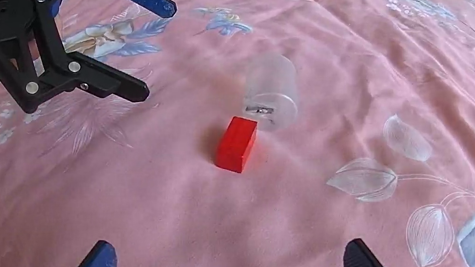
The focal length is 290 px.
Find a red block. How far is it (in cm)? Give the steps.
Location: (238, 141)
Edge pixels: (222, 139), (251, 149)
Apparent size = sqrt((251 - 222)^2 + (149 - 139)^2) = 31 px
Real size ≈ 2.3 cm
Depth = focal length * real size / apparent size = 290 * 2.3 / 31 = 21.5 cm
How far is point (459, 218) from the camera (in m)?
0.16
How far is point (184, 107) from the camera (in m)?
0.26
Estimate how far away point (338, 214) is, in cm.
18.0
